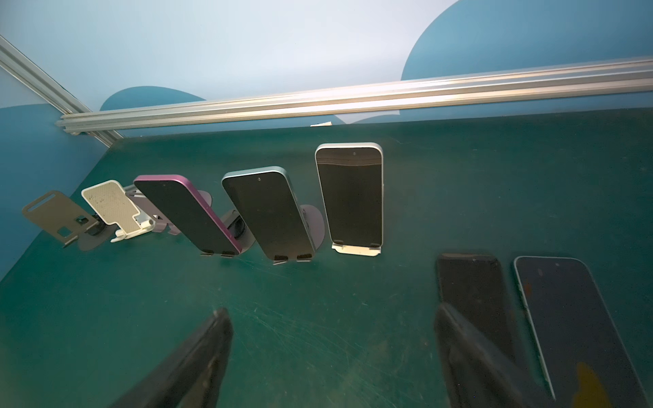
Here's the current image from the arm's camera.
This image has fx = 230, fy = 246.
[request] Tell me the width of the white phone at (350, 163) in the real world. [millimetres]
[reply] Around 69 millimetres across.
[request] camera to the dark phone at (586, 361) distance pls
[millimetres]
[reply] That's 221 millimetres.
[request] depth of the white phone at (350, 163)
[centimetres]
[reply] Somewhere near 23.8 centimetres.
